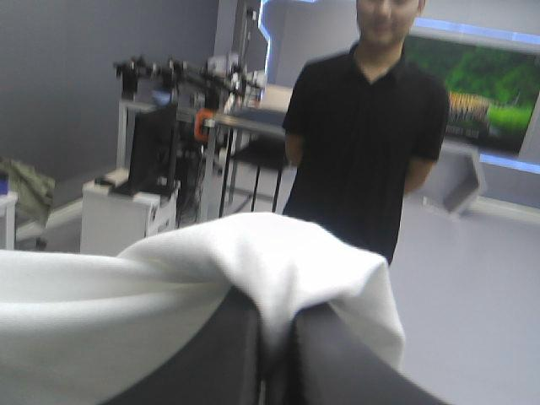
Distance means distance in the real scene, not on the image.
The Euclidean distance from the point at x=116, y=198 to the point at x=502, y=152 measures 3.86 meters.
The distance from the camera to the point at x=116, y=198 comes out to 2.24 meters.
Taking depth into account, the point at x=261, y=164 and the point at x=158, y=24 are 1.92 meters apart.
Between the point at x=261, y=146 and the point at x=415, y=297, the distance is 1.47 meters.
The point at x=261, y=146 appears at a camera distance of 2.85 meters.
Comparing the point at x=158, y=24 with the point at x=126, y=94, the object at greater depth is the point at x=158, y=24.
The point at x=502, y=152 has a depth from the camera of 4.33 meters.
